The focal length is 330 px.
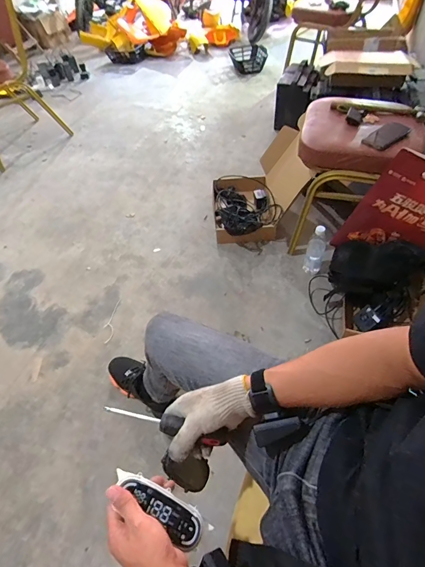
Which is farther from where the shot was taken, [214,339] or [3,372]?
[3,372]

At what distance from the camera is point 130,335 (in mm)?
1183

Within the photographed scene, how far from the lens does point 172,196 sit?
166.4 centimetres

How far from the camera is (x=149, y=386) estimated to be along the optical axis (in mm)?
840

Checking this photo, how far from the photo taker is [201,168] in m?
1.79

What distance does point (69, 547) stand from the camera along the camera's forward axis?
2.714ft

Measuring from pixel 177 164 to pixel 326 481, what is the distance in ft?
5.94

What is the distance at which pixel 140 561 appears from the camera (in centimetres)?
37.4

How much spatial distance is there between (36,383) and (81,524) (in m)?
0.44

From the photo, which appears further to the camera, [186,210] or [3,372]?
[186,210]

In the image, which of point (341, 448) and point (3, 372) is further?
point (3, 372)

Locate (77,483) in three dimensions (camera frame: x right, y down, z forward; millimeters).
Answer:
(-364, 539, 905)

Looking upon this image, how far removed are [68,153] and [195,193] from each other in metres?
0.94

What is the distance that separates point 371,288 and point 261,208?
598mm

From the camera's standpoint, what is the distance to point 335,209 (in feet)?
4.88

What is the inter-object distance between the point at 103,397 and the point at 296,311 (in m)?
0.71

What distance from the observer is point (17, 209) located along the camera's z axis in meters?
1.70

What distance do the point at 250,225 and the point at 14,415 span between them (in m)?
1.06

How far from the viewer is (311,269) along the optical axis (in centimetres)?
127.7

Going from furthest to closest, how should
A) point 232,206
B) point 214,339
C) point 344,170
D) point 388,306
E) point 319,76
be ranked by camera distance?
point 319,76
point 232,206
point 388,306
point 344,170
point 214,339

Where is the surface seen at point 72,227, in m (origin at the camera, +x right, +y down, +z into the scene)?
(-0.676, -0.273, 1.592)

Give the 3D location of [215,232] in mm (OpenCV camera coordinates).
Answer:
(13, -228, 1479)

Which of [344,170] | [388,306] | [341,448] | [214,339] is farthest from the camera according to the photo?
[388,306]
